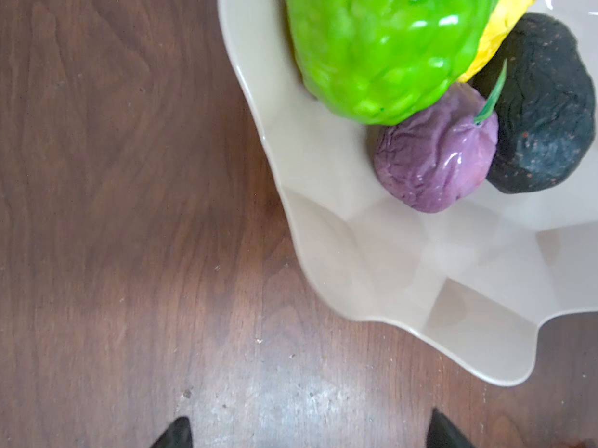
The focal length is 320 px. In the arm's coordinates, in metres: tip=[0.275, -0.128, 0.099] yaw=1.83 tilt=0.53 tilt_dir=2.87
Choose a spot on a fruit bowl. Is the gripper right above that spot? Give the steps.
Fruit bowl: pixel (465, 275)
Where the gripper would land: (265, 338)
Error right in the picture ≈ 0.109 m
Error up in the picture ≈ 0.031 m
Picture right, in the arm's axes = (cos(yaw), sin(yaw)) = (cos(1.83), sin(1.83)) = (-0.256, 0.967)
Picture up, in the arm's axes = (-sin(yaw), cos(yaw)) = (-0.967, -0.256)
Move = error right × picture right + error up × picture up = 0.109 × (-0.256, 0.967) + 0.031 × (-0.967, -0.256) = (-0.058, 0.097) m
Target = tip + move = (0.275, -0.128) + (-0.058, 0.097) = (0.217, -0.031) m
Distance to move = √((-0.058)² + 0.097²) = 0.113 m
Lined up (within 0.02 m)? 0.113 ≥ 0.02, so no
